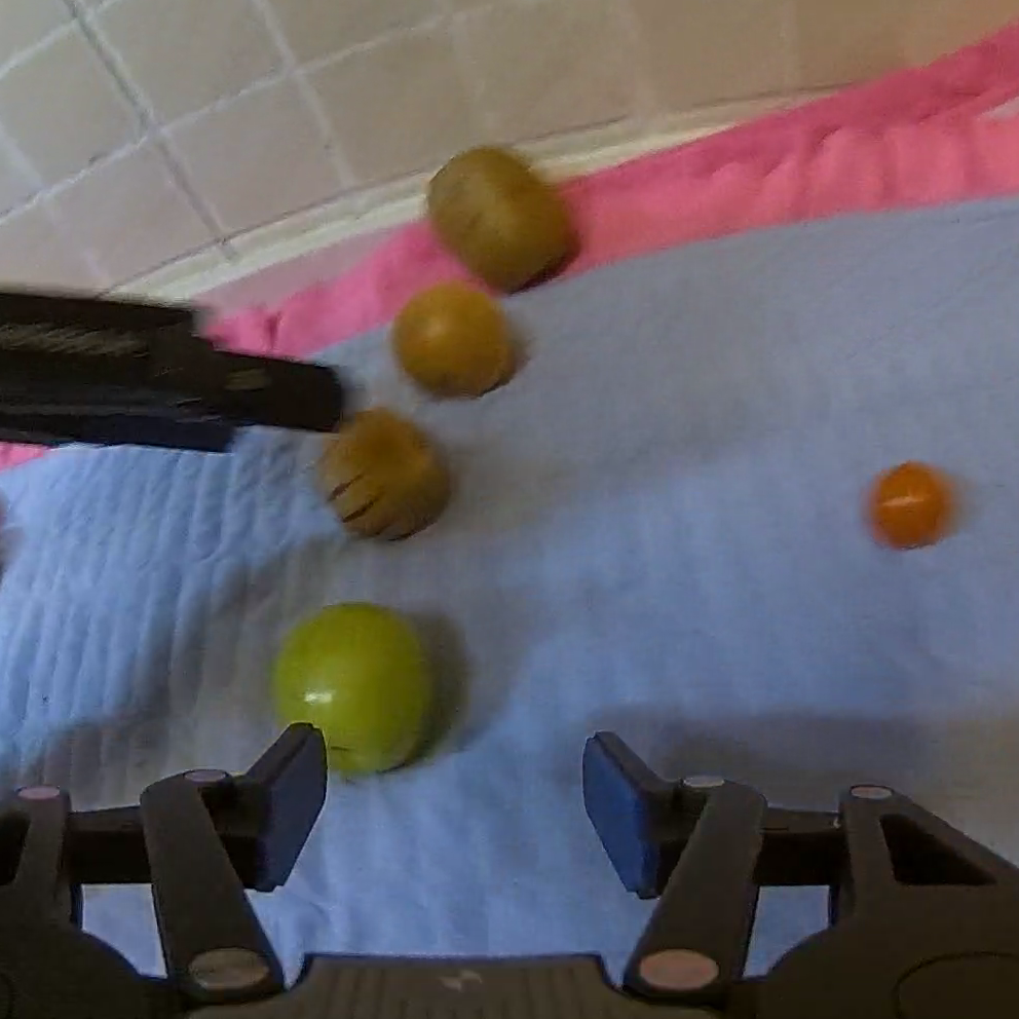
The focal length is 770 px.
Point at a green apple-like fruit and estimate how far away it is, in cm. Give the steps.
Pixel: (354, 686)
Edges: (337, 604), (372, 775)
Apparent size = sqrt((372 - 337)^2 + (775 - 604)^2) = 175 px
True size ≈ 5.0 cm
Distance from the camera = focal length * true size / apparent size = 770 * 5.0 / 175 = 22.0 cm
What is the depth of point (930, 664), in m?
0.186
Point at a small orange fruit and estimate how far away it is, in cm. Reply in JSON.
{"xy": [909, 501], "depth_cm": 19.4}
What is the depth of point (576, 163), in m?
0.332
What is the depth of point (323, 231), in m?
0.367
